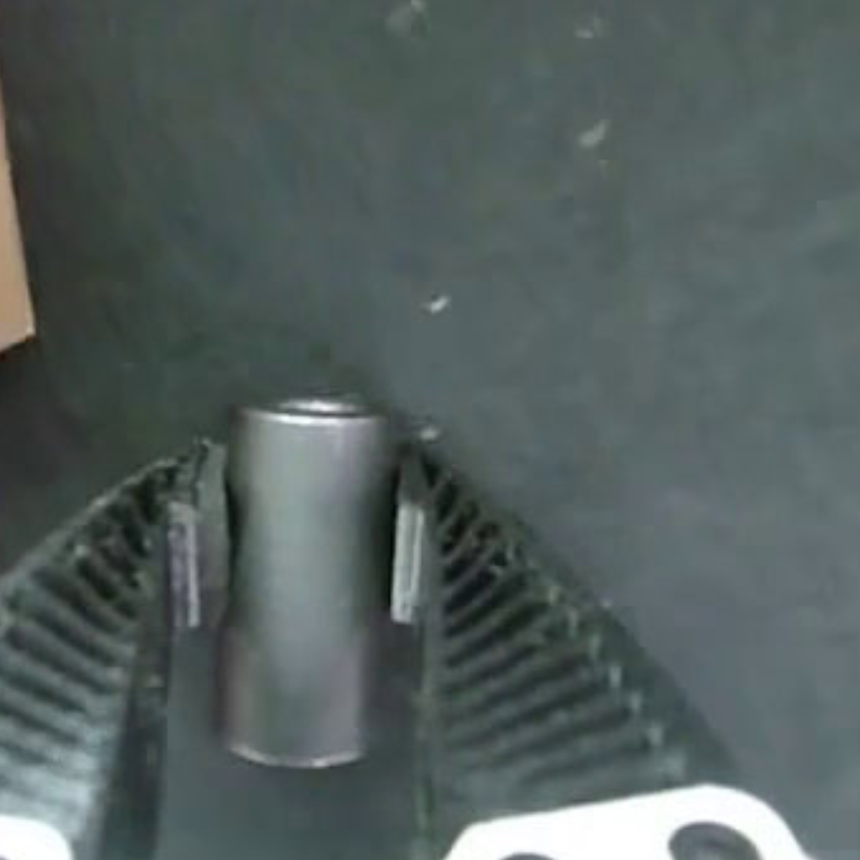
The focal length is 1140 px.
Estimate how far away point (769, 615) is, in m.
0.130
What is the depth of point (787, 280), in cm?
12.4
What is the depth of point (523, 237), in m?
0.127
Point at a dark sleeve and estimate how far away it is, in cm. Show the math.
Pixel: (298, 574)
Endpoints: (307, 767), (312, 397)
Span in pixels = √((312 − 307)² + (767 − 397)²) = 370 px
Real span ≈ 4.1 cm
Distance = focal length × real span / span in pixels = 1140 × 4.1 / 370 = 12.6 cm
